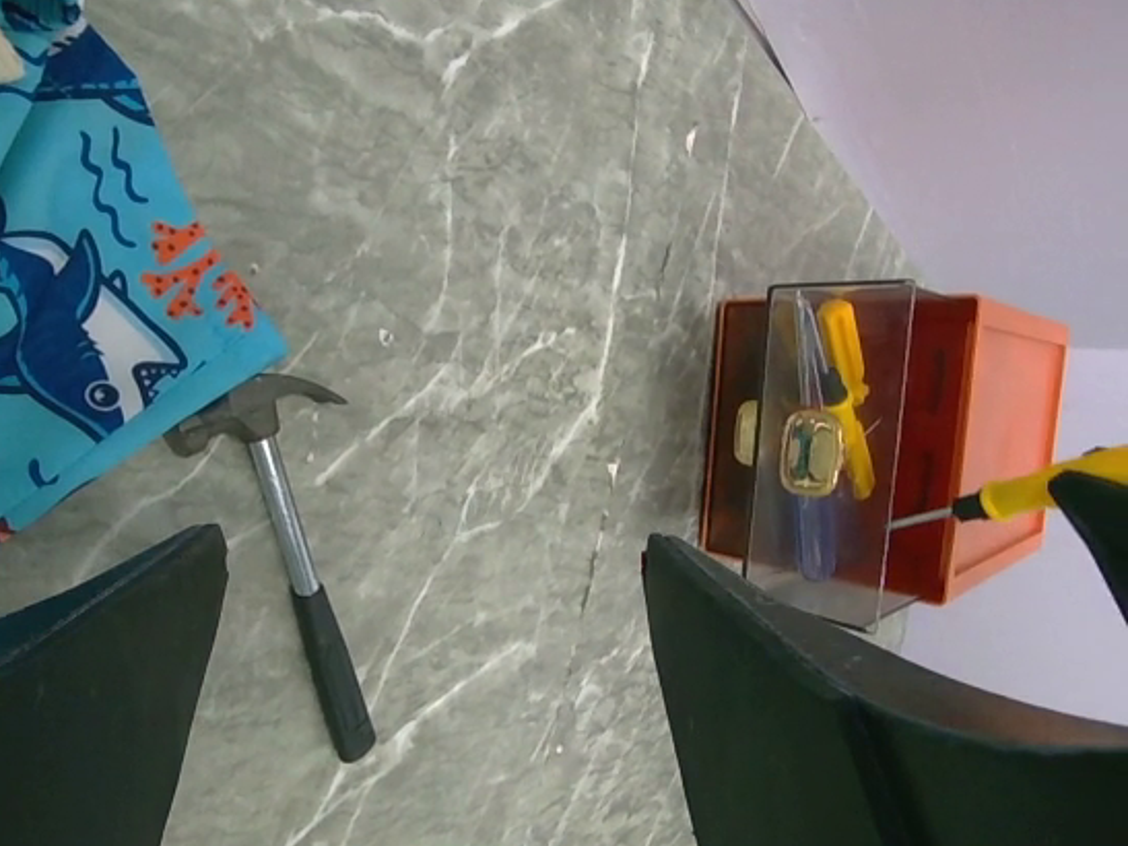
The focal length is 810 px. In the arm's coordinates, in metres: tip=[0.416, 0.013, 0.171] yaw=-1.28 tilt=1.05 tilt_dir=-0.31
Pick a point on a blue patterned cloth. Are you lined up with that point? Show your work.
Blue patterned cloth: pixel (25, 304)
Going straight down, the gripper lands at: (109, 475)
Offset right in the picture ~ -0.030 m
Offset up in the picture ~ 0.051 m
Picture right, in the arm's axes = (cos(yaw), sin(yaw)) = (cos(-1.28), sin(-1.28)) = (0.287, -0.958)
Picture up, in the arm's axes = (-sin(yaw), cos(yaw)) = (0.958, 0.287)
Move = offset right * picture right + offset up * picture up = -0.030 * (0.287, -0.958) + 0.051 * (0.958, 0.287) = (0.040, 0.043) m
New position = tip + move = (0.416, 0.013) + (0.040, 0.043) = (0.456, 0.056) m
Length of the move = sqrt(0.040**2 + 0.043**2) = 0.059 m
Lined up (within 0.02 m)? 0.059 >= 0.02, so no
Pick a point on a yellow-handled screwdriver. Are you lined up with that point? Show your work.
Yellow-handled screwdriver: pixel (1025, 494)
Going straight down, the gripper lands at: (109, 475)
Offset right in the picture ~ 0.304 m
Offset up in the picture ~ -0.012 m
Picture right, in the arm's axes = (cos(yaw), sin(yaw)) = (cos(-1.28), sin(-1.28)) = (0.287, -0.958)
Picture up, in the arm's axes = (-sin(yaw), cos(yaw)) = (0.958, 0.287)
Move = offset right * picture right + offset up * picture up = 0.304 * (0.287, -0.958) + (-0.012) * (0.958, 0.287) = (0.076, -0.295) m
New position = tip + move = (0.416, 0.013) + (0.076, -0.295) = (0.492, -0.282) m
Length of the move = sqrt(0.076**2 + (-0.295)**2) = 0.305 m
Lined up (within 0.02 m)? 0.305 >= 0.02, so no
